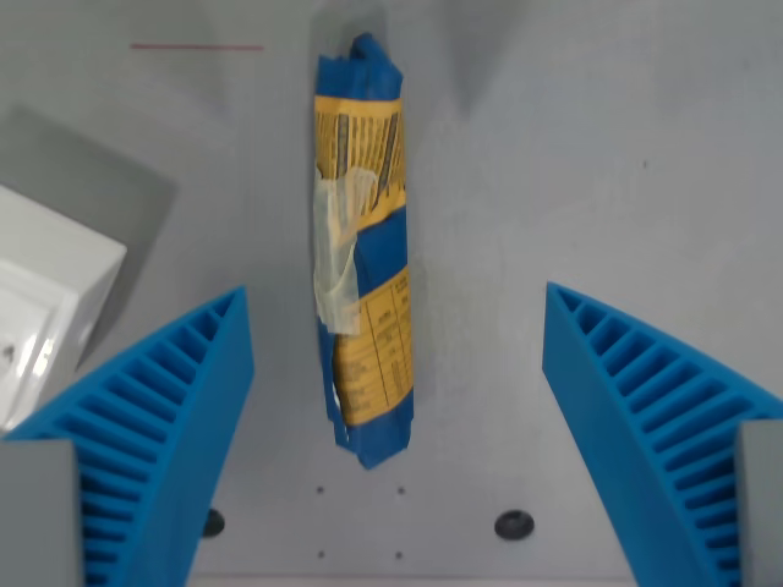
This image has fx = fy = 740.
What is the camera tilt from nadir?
~24 deg.
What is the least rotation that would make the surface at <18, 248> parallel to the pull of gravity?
~2 deg.
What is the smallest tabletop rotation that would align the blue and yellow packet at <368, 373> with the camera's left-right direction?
~88 deg.
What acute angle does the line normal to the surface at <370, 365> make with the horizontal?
~58 deg.
